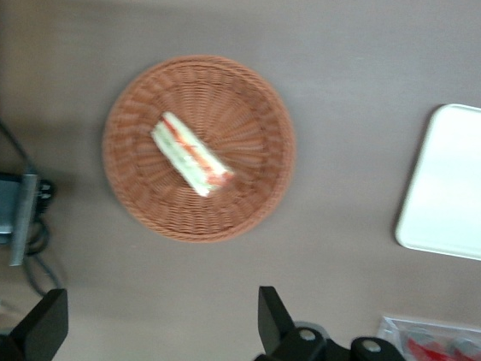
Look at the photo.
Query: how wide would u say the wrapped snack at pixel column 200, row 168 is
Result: 56 mm
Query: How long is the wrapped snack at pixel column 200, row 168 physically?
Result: 143 mm
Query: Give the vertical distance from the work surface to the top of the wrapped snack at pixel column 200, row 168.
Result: 71 mm
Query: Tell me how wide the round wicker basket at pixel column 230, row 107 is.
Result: 298 mm
